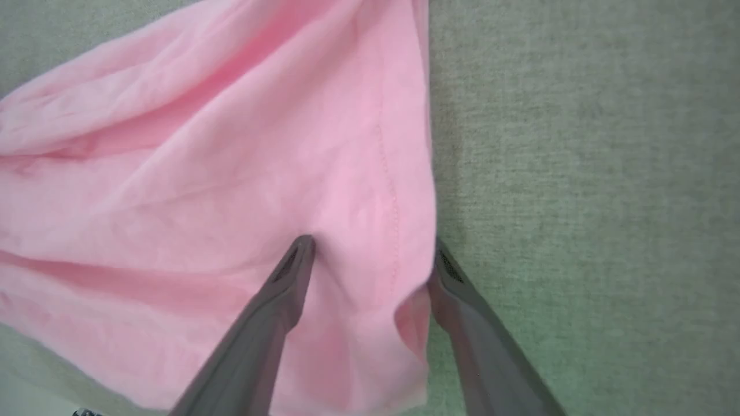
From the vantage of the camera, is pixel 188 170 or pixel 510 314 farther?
pixel 188 170

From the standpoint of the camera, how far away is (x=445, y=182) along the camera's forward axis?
0.095 m

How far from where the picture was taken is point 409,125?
0.319 feet

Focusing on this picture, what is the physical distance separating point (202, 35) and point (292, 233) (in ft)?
0.278

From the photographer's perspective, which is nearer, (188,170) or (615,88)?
(615,88)

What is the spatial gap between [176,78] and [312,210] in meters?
0.079

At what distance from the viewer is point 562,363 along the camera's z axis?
0.089 m

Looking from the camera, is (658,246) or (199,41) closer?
(658,246)

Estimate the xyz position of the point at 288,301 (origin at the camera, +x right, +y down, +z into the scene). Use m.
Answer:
(-0.024, 0.020, 0.082)

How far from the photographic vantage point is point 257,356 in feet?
0.216

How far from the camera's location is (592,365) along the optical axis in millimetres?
87

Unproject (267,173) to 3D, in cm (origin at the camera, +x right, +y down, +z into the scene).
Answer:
(-4.1, -2.3, 11.3)

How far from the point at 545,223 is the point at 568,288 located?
0.021 meters

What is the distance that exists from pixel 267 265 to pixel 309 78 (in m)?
0.074

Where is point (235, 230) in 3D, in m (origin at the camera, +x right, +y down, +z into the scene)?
(-0.057, 0.000, 0.119)

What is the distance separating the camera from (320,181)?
108 millimetres

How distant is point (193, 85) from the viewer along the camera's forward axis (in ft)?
0.373

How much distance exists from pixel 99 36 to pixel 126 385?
0.183m

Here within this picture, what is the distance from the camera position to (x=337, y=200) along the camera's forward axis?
106 millimetres

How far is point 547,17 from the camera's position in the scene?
8.7cm

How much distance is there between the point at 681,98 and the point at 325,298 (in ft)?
0.433
